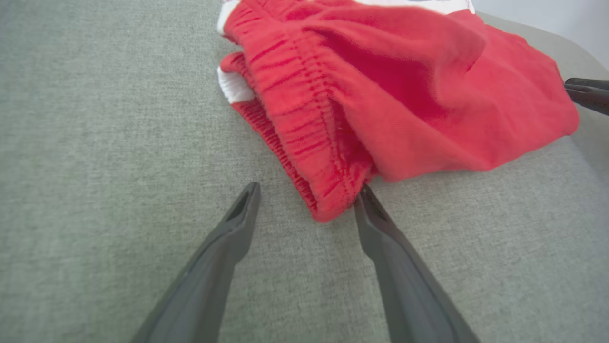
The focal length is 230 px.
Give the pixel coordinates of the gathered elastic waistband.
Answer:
[305, 119]

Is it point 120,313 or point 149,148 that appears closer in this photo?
point 120,313

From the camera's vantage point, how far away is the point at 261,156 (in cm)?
10.5

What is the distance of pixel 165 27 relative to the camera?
0.427 ft

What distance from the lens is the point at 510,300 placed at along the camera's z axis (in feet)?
0.343

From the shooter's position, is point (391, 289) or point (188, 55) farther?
point (188, 55)

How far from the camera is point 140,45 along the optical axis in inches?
4.75

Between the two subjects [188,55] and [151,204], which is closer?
[151,204]

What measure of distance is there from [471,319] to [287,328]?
0.267 feet

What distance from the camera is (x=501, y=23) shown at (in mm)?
268

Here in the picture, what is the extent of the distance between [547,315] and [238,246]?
6.15 inches

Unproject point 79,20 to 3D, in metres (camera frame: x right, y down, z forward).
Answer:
(-0.126, -0.082, 0.122)

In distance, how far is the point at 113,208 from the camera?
0.084 m

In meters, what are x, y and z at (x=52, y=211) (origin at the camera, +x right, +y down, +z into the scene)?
(-0.091, 0.017, 0.080)

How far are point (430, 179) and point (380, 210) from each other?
2.10 inches

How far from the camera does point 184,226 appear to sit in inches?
3.41

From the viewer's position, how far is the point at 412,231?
0.105m

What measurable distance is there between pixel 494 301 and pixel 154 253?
0.147m
